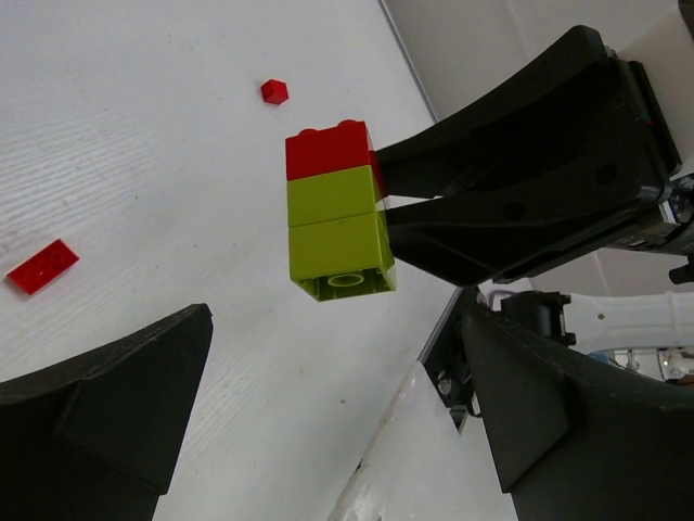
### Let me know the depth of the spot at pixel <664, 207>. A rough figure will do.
6 inches.

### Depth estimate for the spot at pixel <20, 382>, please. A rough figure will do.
3 inches.

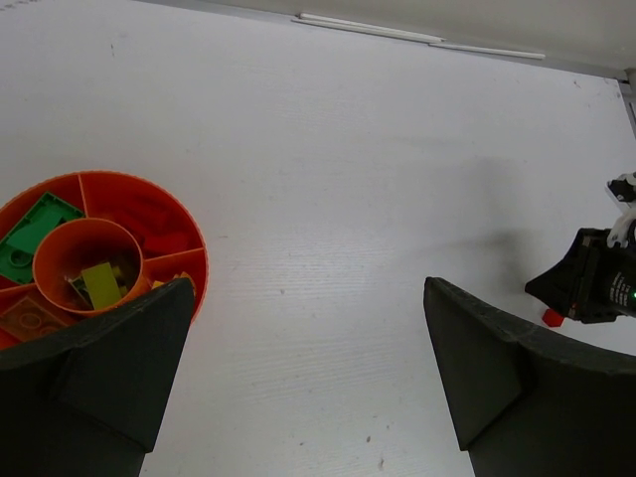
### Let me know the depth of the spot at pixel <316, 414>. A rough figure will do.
15 inches.

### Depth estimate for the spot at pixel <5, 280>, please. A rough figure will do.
10 inches.

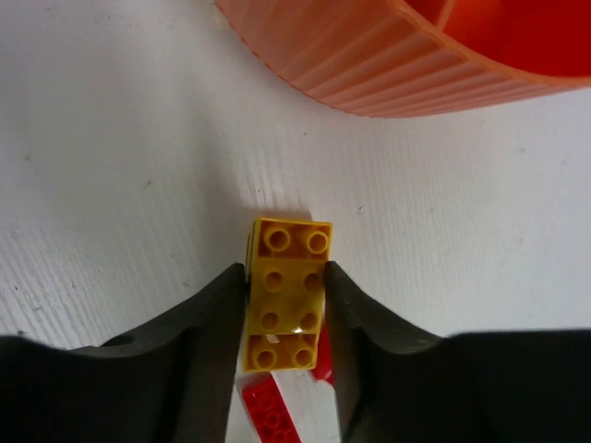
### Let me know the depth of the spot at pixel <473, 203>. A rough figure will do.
8 inches.

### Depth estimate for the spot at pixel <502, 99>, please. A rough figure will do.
4 inches.

